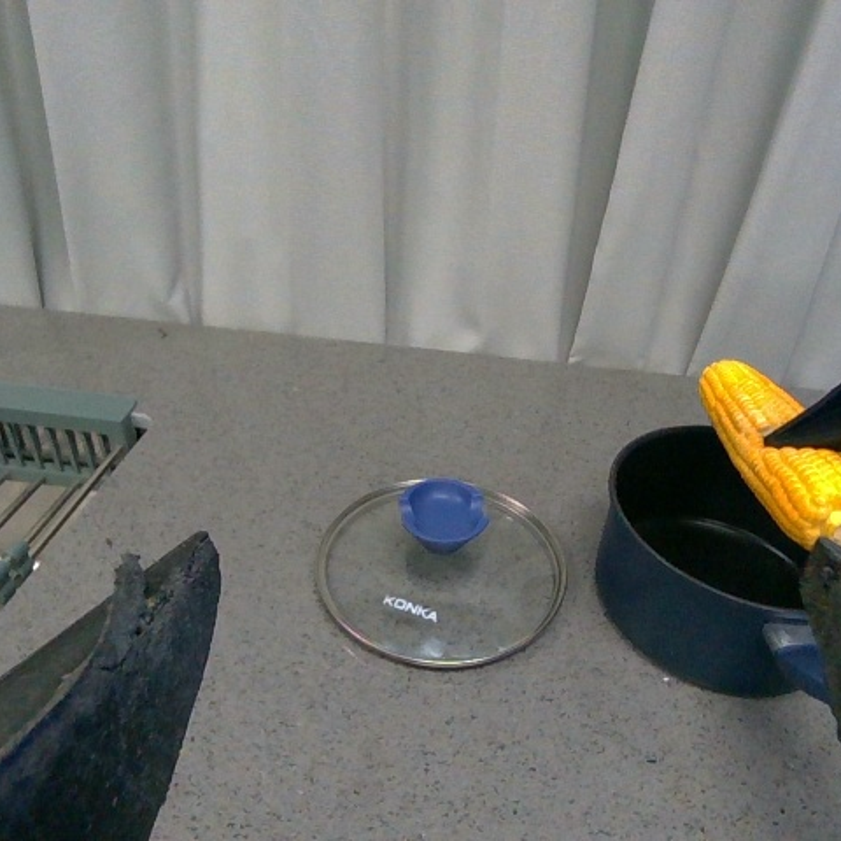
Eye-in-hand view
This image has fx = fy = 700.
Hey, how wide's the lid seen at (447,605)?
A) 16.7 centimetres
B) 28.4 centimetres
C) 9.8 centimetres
A
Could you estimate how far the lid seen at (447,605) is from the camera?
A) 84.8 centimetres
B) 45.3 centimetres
B
